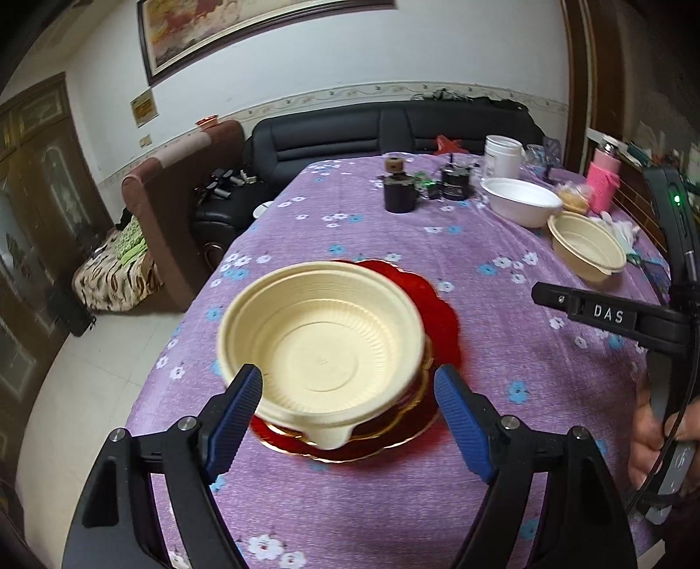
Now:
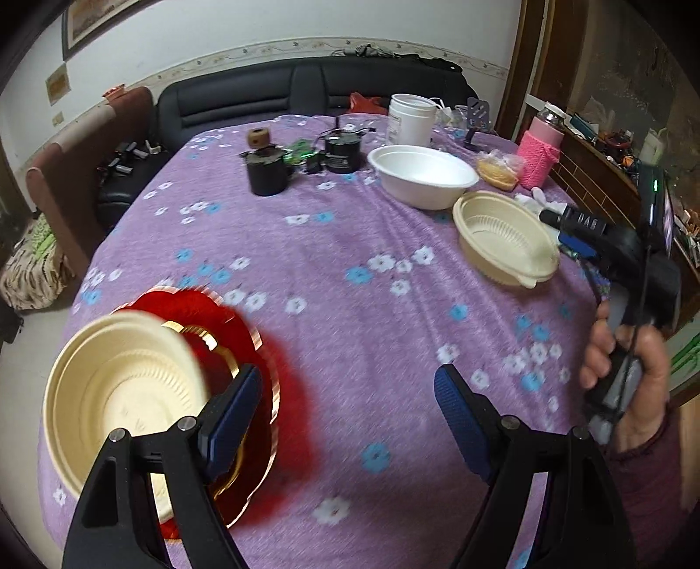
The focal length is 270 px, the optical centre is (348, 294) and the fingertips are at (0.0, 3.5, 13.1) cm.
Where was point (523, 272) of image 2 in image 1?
[602, 265]
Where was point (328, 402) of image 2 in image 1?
[480, 351]
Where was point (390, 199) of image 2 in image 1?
[500, 218]
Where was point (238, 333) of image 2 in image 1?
[421, 292]
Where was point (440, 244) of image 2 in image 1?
[541, 250]
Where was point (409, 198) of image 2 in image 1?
[515, 217]
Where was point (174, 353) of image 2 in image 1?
[385, 293]
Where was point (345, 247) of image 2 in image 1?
[473, 251]
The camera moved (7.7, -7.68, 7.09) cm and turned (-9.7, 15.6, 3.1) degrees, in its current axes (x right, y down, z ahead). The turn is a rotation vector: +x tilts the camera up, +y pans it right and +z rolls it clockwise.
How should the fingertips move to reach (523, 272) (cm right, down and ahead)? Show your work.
Same point in image 1: (602, 265)
Lens distortion: too large to triangulate
Depth by eye: about 22.4 cm
Right of the camera: about 17.2 cm
Down from the camera: about -2.2 cm
From the fingertips = (right, down, depth) - fingertips = (17.2, -2.2, 22.4) - (0.0, 3.5, 13.1) = (17.2, -5.7, 9.3) cm
Is that point where the fingertips would close? no
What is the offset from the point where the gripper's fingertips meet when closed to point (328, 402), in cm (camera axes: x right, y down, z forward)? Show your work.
Same point in image 1: (480, 351)
Lens distortion: large, but it mostly cancels out here
Without the rotation = (480, 351) rotated by (9.7, -15.6, -3.1) degrees = (398, 297)
Parallax in y = 297 - 402 = -105 px
Pixels from centre = 297 - 294 = 3 px
Depth = (focal length * move down - pixels from centre * move ahead) / parallax = (270 * (-7.68) - 3 * 7.09) / (-105) = (-2073.6 - 21.27) / (-105) = -2094.87 / (-105) = 20.0 cm
Right of the camera: about -1.6 cm
Down from the camera: about 8.4 cm
From the fingertips = (right, down, depth) - fingertips = (-1.6, 8.4, 20.0) - (0.0, 3.5, 13.1) = (-1.6, 4.9, 6.9) cm
Is that point where the fingertips would close? no
